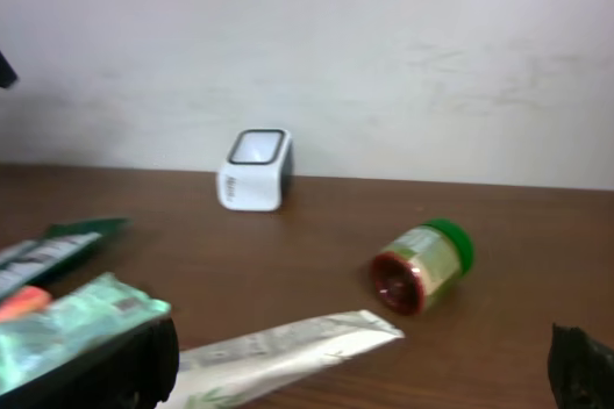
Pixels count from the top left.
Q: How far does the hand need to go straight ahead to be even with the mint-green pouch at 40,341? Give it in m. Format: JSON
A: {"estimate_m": 0.149}
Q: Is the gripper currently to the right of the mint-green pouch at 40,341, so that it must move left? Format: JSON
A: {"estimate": true}
